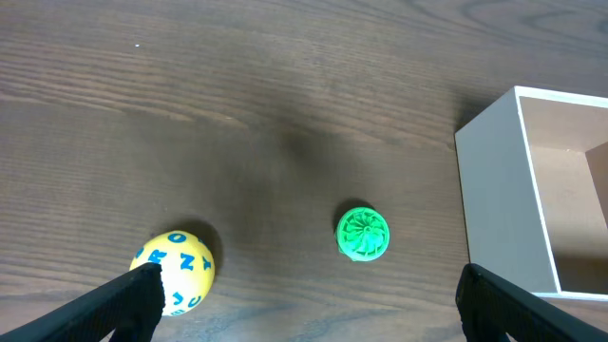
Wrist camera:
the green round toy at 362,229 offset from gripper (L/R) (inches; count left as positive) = -2.2
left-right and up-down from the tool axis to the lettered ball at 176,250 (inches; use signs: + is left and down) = 4.0, 3.5
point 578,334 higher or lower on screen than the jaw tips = lower
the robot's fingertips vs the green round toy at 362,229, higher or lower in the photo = lower
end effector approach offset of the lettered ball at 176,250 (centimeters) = 11.8
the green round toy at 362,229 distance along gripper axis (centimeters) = 17.3
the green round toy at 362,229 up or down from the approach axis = down
